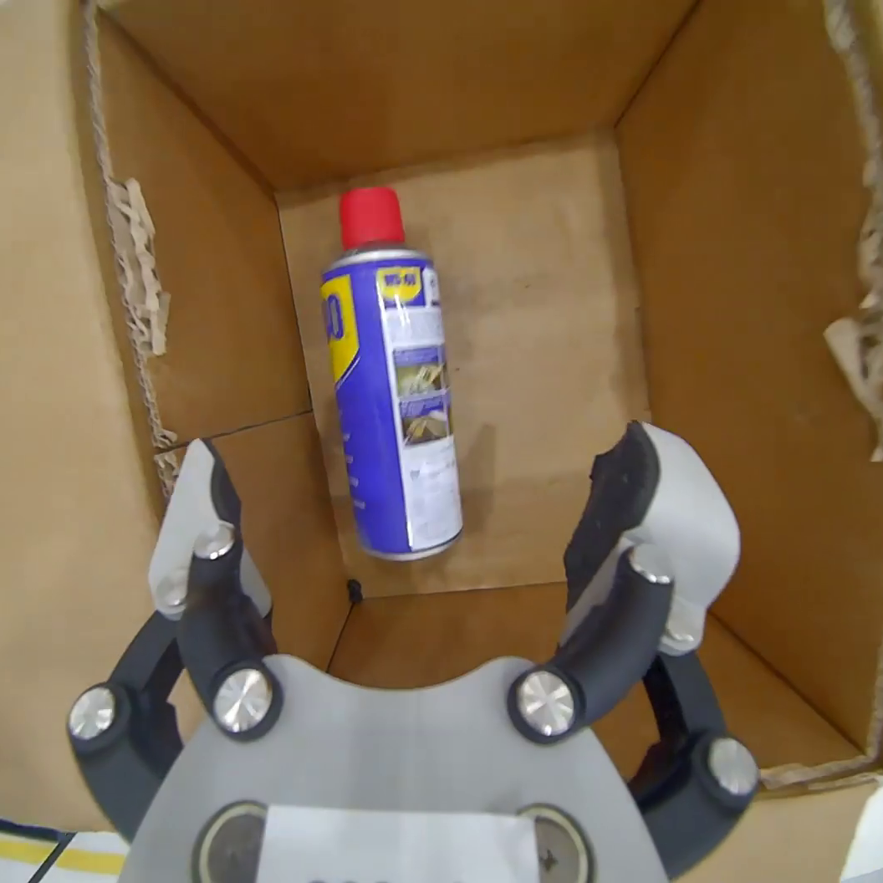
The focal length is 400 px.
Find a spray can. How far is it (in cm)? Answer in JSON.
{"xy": [380, 293], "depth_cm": 19.1}
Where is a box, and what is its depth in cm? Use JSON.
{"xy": [650, 206], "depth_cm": 20.9}
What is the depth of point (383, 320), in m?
0.19
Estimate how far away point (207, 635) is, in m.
0.07
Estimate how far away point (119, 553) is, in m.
0.12
